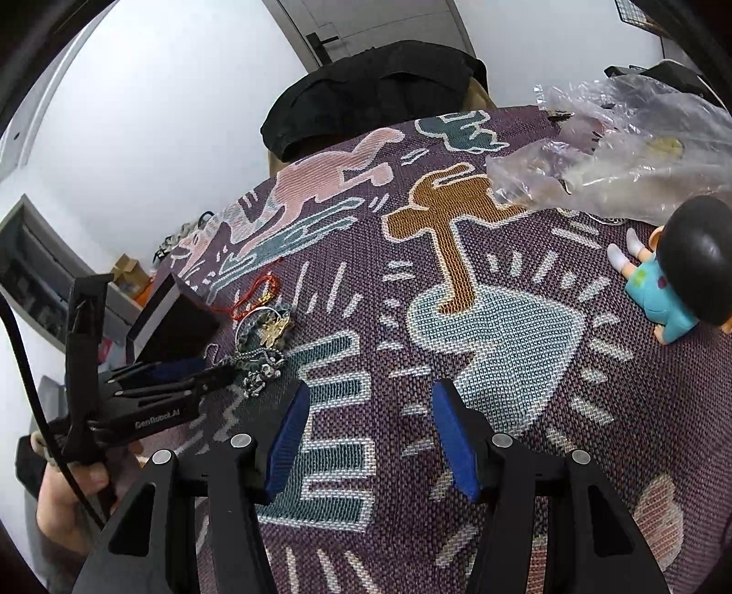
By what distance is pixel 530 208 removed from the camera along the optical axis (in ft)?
0.658

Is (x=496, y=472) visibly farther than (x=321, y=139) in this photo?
No

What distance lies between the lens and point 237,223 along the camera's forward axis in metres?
0.438

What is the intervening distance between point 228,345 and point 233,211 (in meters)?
0.285

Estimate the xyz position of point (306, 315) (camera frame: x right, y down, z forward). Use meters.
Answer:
(-0.049, 0.015, 0.231)

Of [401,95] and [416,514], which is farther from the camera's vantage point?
[401,95]

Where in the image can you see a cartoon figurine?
(674, 278)

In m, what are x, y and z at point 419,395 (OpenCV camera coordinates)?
(0.030, 0.056, 0.151)

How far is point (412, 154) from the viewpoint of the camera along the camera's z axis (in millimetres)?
331

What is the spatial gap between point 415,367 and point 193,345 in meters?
0.238

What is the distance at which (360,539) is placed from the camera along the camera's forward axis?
0.348ft

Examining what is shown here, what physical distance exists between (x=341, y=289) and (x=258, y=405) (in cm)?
11.4

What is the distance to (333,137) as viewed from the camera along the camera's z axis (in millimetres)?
528

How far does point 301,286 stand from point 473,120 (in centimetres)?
31.5

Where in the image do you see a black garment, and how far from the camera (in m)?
(380, 90), 0.453 m

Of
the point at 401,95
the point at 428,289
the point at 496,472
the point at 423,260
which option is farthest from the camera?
the point at 401,95

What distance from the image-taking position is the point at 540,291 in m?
0.156

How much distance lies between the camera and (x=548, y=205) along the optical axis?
164mm

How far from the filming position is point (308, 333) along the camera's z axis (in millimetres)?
218
